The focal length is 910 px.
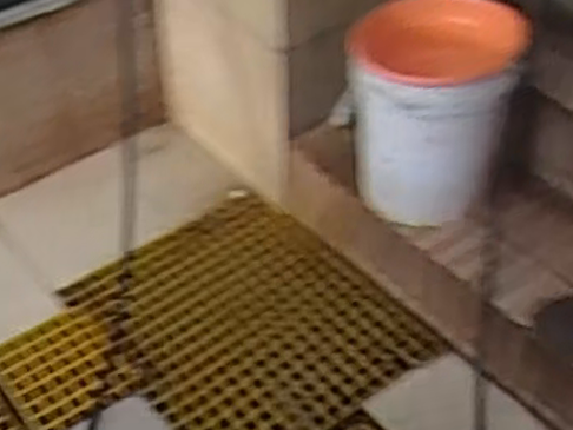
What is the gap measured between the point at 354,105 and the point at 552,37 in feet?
1.513

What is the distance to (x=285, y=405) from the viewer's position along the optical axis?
1894 millimetres

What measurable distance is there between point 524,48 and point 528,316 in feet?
1.618

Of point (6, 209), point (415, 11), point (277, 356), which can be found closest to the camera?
point (415, 11)

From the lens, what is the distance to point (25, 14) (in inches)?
84.31

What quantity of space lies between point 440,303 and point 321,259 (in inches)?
12.58

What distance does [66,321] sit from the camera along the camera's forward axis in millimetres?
2089

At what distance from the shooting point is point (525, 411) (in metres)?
1.783

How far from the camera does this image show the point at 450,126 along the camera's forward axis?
1.737 metres

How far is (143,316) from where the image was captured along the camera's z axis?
6.839 ft

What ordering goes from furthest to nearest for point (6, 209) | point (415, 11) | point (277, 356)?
point (6, 209) > point (277, 356) > point (415, 11)

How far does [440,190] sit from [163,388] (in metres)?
0.712

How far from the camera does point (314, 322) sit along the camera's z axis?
79.97 inches

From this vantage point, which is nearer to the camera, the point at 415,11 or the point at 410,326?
the point at 415,11

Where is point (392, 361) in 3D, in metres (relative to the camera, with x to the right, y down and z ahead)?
(0.221, 0.310, 1.948)

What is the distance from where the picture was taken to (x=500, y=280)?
5.921 ft

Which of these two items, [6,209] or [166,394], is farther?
[6,209]

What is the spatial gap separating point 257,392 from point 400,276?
0.399m

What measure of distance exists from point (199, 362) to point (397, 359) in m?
0.424

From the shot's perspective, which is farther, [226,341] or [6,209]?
[6,209]

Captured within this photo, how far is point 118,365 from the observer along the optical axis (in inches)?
77.76

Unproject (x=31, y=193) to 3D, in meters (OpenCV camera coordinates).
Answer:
(-0.697, -0.058, 2.441)

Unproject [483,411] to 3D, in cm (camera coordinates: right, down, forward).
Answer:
(38.3, 38.5, 181.3)
